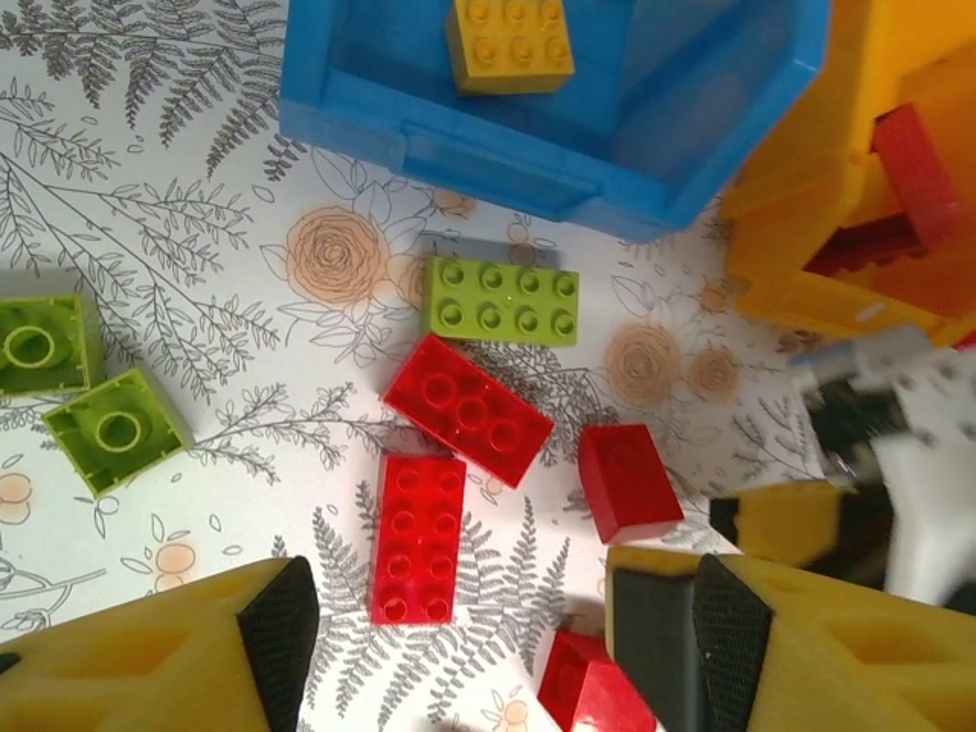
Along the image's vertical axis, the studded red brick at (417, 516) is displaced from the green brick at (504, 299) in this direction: down.
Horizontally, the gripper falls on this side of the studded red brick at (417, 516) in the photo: right
